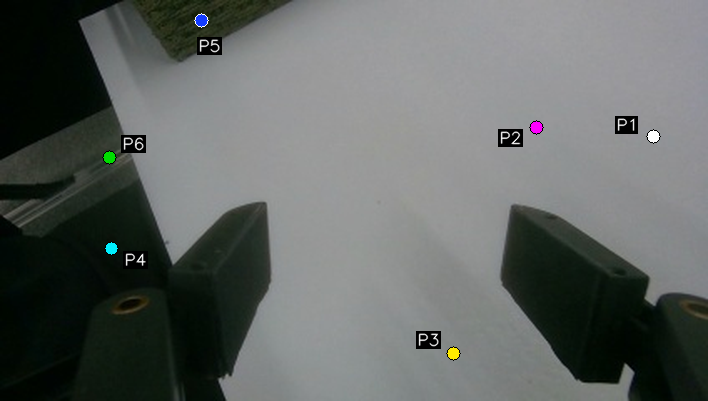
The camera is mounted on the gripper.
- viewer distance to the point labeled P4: 13in.
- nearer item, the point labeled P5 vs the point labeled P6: The point labeled P5.
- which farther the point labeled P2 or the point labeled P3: The point labeled P2.
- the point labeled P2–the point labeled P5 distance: 12in.
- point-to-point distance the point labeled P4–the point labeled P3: 12in.
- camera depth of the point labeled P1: 8in.
